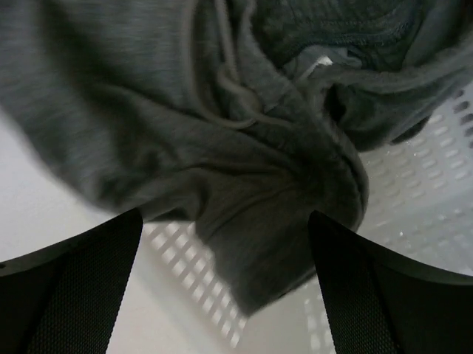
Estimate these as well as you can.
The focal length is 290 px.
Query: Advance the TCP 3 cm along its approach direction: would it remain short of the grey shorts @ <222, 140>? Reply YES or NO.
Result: YES
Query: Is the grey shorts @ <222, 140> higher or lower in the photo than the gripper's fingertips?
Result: higher
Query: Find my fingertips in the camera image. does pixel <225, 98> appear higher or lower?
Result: higher
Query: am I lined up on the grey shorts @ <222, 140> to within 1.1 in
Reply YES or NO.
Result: YES
